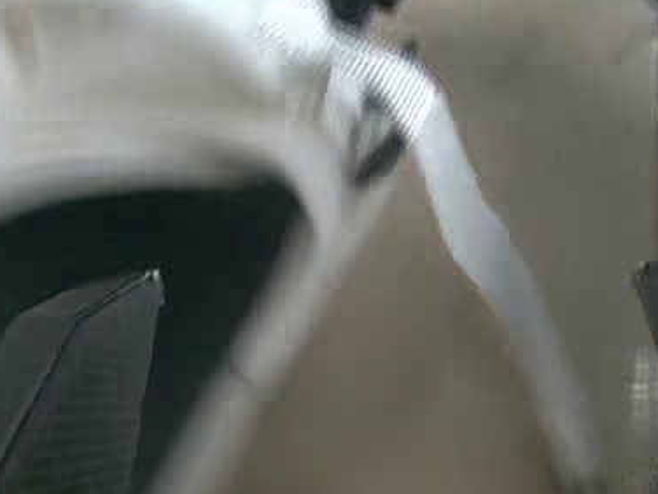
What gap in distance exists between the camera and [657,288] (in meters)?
0.096

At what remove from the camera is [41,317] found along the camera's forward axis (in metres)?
0.075

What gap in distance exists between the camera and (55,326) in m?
0.073

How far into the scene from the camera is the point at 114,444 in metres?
0.081

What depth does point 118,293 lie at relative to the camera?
0.281ft
